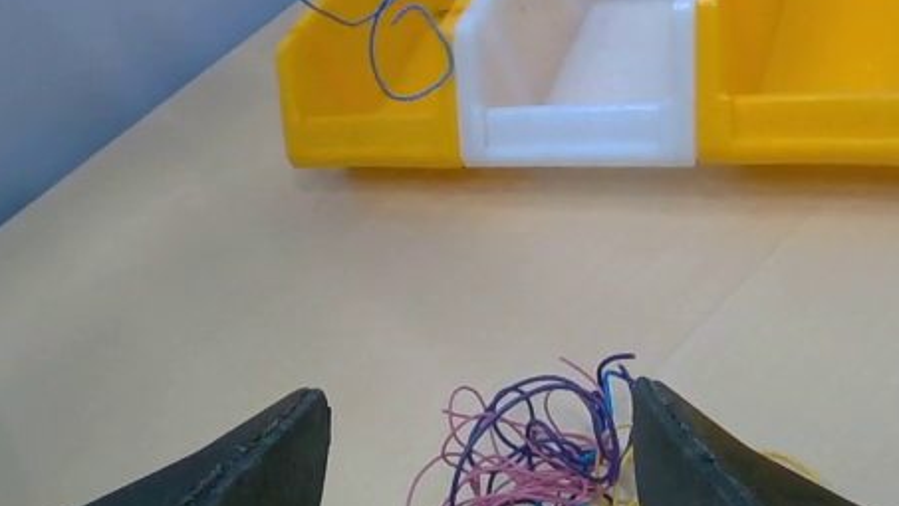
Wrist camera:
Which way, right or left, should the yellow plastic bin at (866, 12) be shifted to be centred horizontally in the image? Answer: left
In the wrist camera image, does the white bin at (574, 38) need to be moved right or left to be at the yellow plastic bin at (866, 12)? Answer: right
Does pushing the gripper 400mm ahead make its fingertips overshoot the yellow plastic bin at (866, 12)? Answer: yes
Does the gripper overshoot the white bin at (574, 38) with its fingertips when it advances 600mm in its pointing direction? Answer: yes
